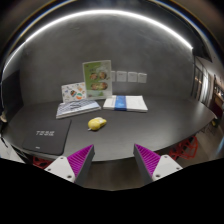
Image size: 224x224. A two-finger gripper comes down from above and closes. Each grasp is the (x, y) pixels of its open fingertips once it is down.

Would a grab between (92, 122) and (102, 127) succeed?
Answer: Yes

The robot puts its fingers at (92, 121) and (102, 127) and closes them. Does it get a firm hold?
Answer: Yes

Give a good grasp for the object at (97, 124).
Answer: [[86, 125], [101, 128]]

